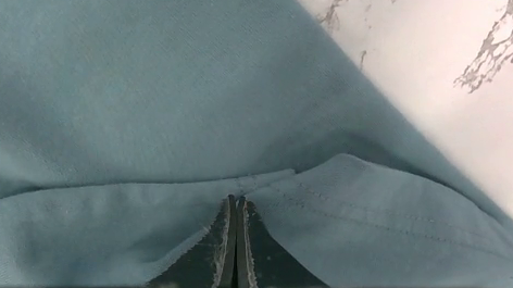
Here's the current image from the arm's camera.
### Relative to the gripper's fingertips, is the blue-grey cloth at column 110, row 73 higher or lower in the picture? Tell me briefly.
In the picture, the blue-grey cloth at column 110, row 73 appears higher than the gripper's fingertips.

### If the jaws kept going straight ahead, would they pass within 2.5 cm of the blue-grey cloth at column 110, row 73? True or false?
False

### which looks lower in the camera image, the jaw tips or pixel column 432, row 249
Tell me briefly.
Pixel column 432, row 249 is lower in the camera image.

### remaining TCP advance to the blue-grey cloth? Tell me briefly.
Approx. 2.7 cm.

